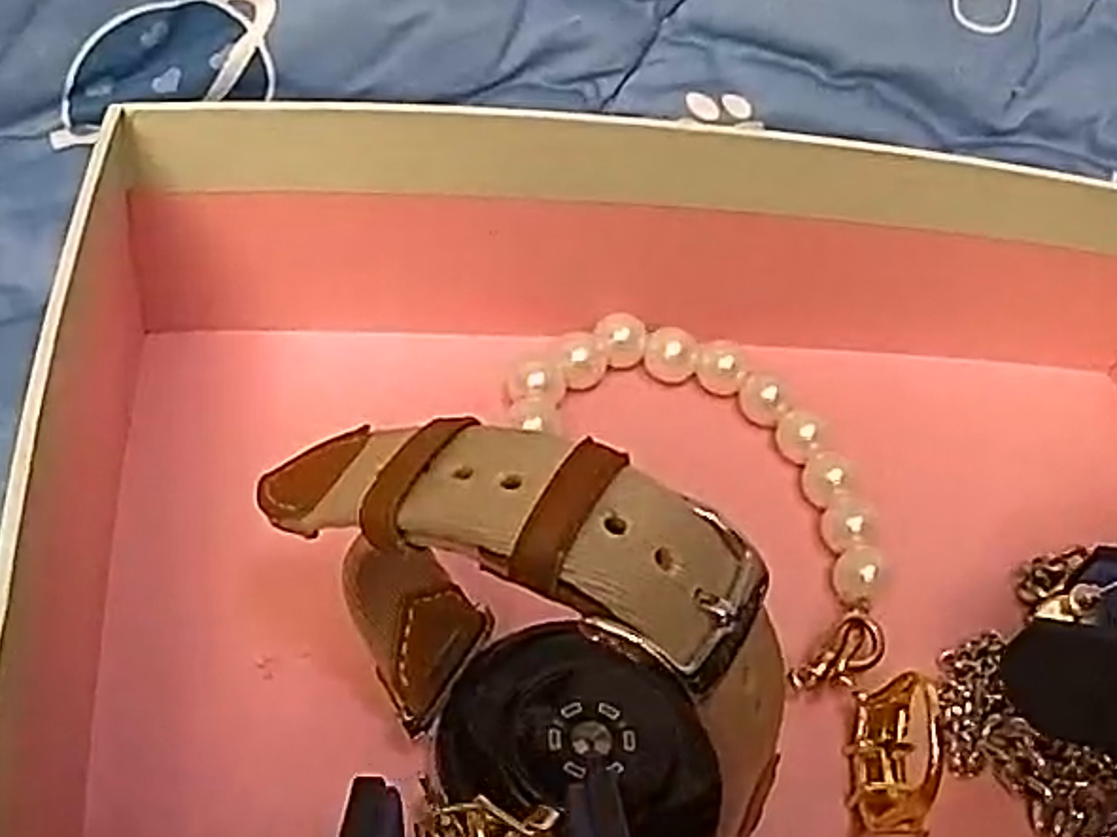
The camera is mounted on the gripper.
Check whether the width of the watch at column 656, row 613 is under 100 millimeters.
Yep.

Which is further into the scene, the watch at column 656, row 613 or the pink-lined cardboard box at column 1034, row 358?
pink-lined cardboard box

